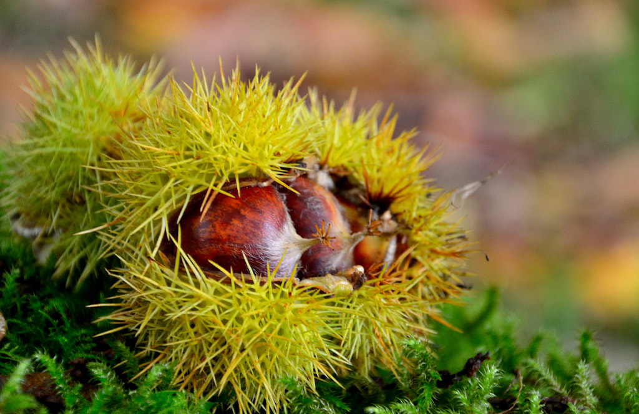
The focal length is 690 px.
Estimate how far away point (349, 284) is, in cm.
13.9
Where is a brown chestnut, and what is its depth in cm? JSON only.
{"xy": [242, 232], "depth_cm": 13.3}
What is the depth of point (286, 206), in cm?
14.4
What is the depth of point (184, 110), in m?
0.136
